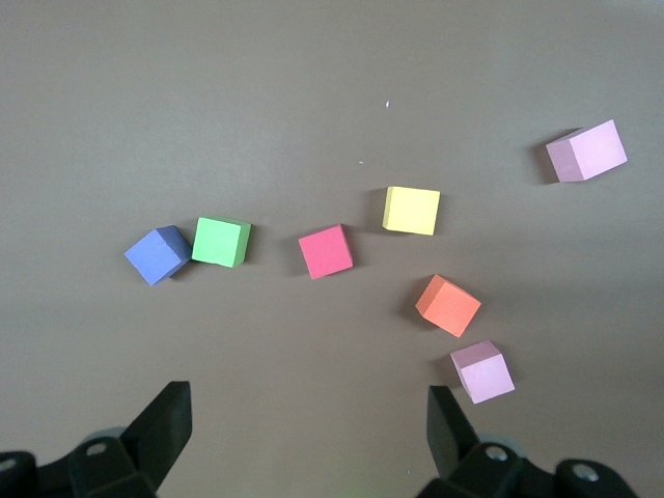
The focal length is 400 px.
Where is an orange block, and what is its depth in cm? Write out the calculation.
Pixel: (446, 305)
Edge pixels: (424, 292), (470, 320)
Size in pixels = sqrt((470 - 424)^2 + (320 - 292)^2) = 54 px
Real size ≈ 7.5 cm
Distance = focal length * real size / size in pixels = 400 * 7.5 / 54 = 55.6 cm
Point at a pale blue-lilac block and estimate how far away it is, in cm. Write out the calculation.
Pixel: (162, 251)
Edge pixels: (139, 271), (182, 235)
Size in pixels = sqrt((182 - 139)^2 + (271 - 235)^2) = 56 px
Real size ≈ 8.0 cm
Distance = focal length * real size / size in pixels = 400 * 8.0 / 56 = 57.1 cm
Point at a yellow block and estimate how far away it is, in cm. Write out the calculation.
Pixel: (411, 208)
Edge pixels: (385, 207), (436, 213)
Size in pixels = sqrt((436 - 385)^2 + (213 - 207)^2) = 51 px
Real size ≈ 6.9 cm
Distance = focal length * real size / size in pixels = 400 * 6.9 / 51 = 54.1 cm
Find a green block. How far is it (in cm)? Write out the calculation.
Pixel: (222, 238)
Edge pixels: (195, 236), (246, 246)
Size in pixels = sqrt((246 - 195)^2 + (246 - 236)^2) = 52 px
Real size ≈ 7.1 cm
Distance = focal length * real size / size in pixels = 400 * 7.1 / 52 = 54.6 cm
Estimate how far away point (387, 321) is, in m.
0.630
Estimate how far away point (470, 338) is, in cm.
63.2
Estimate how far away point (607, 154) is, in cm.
53.1
